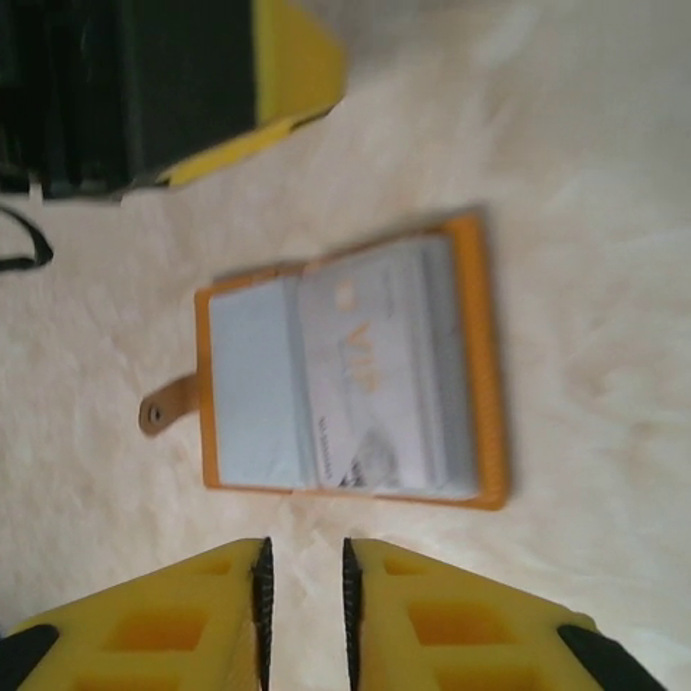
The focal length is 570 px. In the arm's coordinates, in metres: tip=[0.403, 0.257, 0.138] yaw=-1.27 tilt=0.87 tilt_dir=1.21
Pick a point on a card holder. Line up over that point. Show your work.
Card holder: at (349, 375)
Spot straight below the gripper: (568, 466)
Offset right in the picture ≈ -0.077 m
Offset up in the picture ≈ 0.030 m
Picture right, in the arm's axes = (cos(yaw), sin(yaw)) = (cos(-1.27), sin(-1.27)) = (0.296, -0.955)
Picture up, in the arm's axes = (-sin(yaw), cos(yaw)) = (0.955, 0.296)
Move = offset right * picture right + offset up * picture up = -0.077 * (0.296, -0.955) + 0.030 * (0.955, 0.296) = (0.006, 0.082) m
New position = tip + move = (0.403, 0.257) + (0.006, 0.082) = (0.409, 0.339) m
Distance to move = sqrt(0.006^2 + 0.082^2) = 0.082 m
Lined up to begin with (within 0.02 m)? 0.082 >= 0.02, so no
